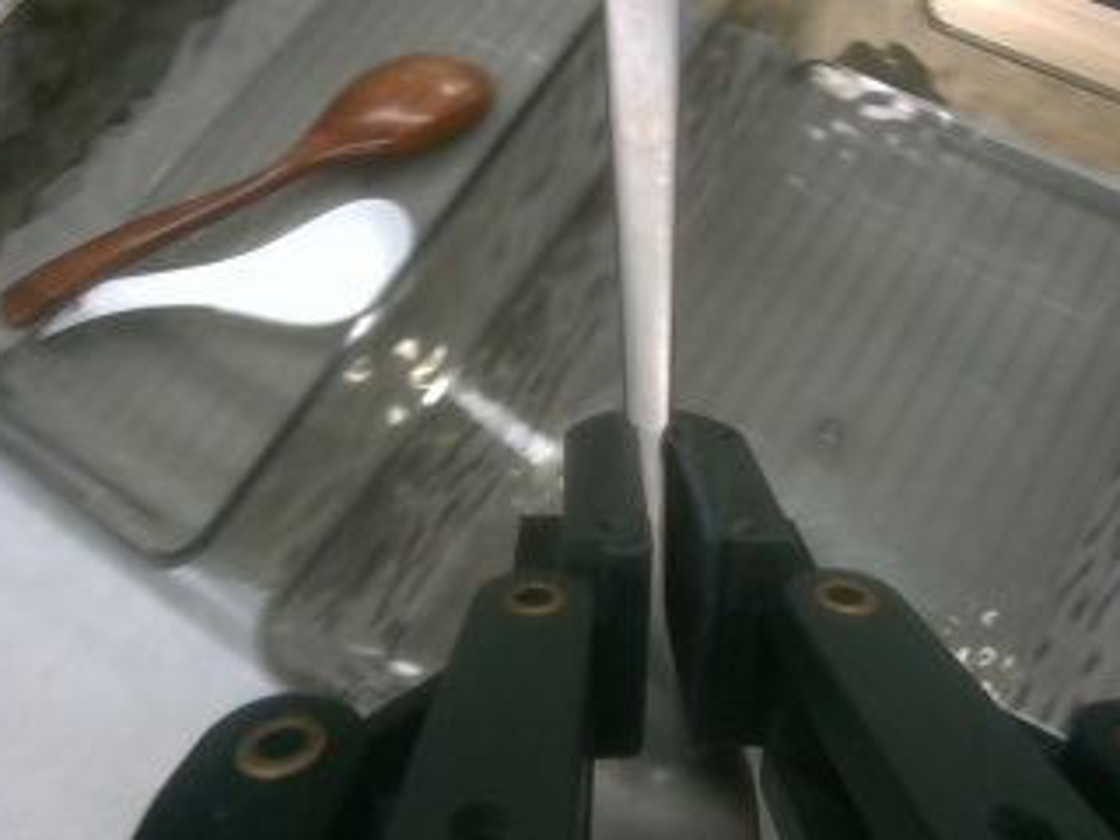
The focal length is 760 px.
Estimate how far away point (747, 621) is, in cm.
7.4
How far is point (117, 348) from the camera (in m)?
0.258
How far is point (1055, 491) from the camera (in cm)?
22.4
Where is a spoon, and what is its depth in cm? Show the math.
Location: (418, 96)
Endpoints: (1, 308), (477, 70)
Size in pixels = √((477 − 1)² + (308 − 70)²) = 532 px
Real size ≈ 17.7 cm
Depth = focal length × real size ÷ size in pixels = 760 × 17.7 ÷ 532 = 25.3 cm
